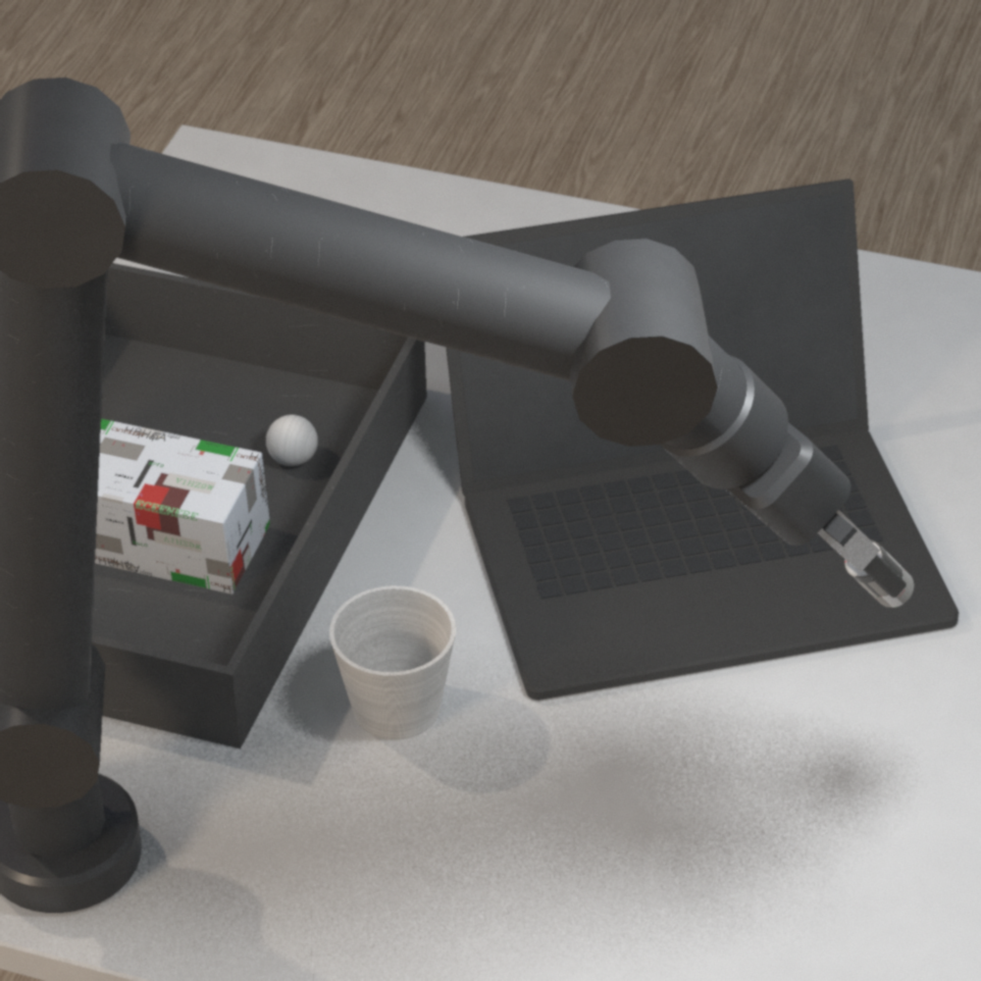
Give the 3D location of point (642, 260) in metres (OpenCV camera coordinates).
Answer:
(0.085, -0.128, 1.594)

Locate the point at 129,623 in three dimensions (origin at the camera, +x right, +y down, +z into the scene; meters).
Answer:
(-0.266, 0.098, 2.101)

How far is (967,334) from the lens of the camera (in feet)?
7.678

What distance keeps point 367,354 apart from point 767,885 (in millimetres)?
589

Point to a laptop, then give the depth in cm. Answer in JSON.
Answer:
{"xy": [642, 528], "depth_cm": 215.6}

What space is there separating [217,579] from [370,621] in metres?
0.151

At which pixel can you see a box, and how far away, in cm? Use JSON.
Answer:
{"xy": [179, 506], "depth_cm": 208.3}

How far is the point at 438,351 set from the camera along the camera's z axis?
7.654ft

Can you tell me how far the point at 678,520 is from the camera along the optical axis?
2.160 m

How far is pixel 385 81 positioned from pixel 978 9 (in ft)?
2.738

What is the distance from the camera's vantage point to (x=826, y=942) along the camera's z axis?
187.7cm

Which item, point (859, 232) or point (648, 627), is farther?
point (859, 232)

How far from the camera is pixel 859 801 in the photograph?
1967 millimetres

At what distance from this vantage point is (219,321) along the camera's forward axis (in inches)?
90.53

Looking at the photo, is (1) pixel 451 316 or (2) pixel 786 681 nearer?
(1) pixel 451 316

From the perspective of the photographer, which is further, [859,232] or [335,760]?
[859,232]

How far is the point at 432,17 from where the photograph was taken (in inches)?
156.23

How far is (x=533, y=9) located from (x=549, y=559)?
78.14 inches

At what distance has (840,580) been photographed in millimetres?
2111
